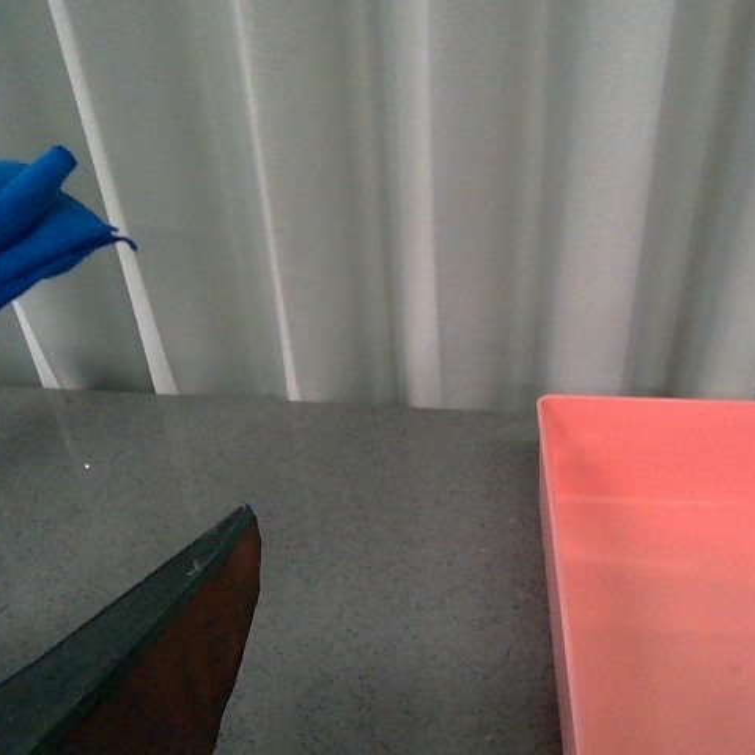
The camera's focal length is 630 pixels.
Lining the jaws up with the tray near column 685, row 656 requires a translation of 5.5 inches right and 11.6 inches down.
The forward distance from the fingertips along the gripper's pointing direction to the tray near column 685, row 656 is 7.6 inches.
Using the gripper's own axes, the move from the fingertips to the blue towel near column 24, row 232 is 11.3 inches left, 1.7 inches down and 12.3 inches forward.
